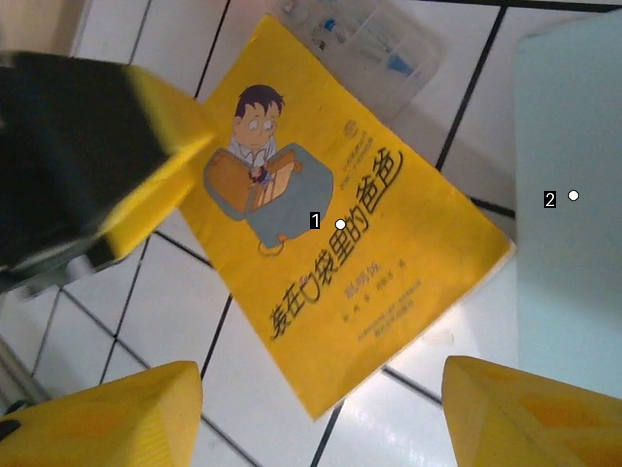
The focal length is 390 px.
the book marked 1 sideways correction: Right 0.014 m
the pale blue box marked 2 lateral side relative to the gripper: Right
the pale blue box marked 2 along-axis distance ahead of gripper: 0.076 m
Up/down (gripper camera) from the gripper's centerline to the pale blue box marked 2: Up
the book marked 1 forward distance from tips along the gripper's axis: 0.122 m
